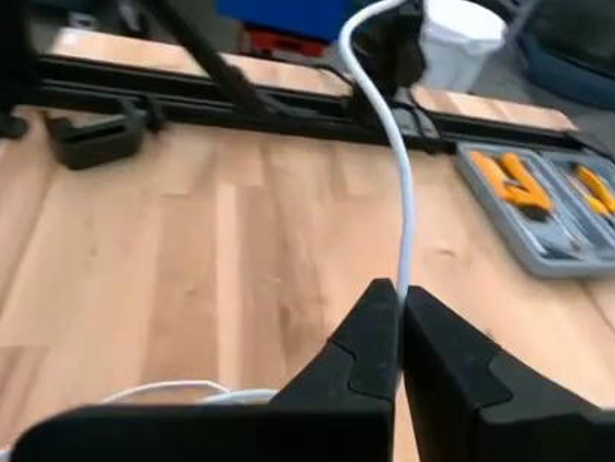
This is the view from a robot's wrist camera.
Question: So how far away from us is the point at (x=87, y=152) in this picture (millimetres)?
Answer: I'd estimate 426 mm.

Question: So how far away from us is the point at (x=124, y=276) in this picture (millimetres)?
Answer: I'd estimate 361 mm.

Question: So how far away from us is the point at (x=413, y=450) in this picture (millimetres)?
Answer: I'd estimate 307 mm.

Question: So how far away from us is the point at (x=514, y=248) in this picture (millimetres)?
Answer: I'd estimate 467 mm.

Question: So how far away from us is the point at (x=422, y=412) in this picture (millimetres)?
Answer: I'd estimate 81 mm.

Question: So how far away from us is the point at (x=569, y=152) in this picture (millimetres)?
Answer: I'd estimate 636 mm.

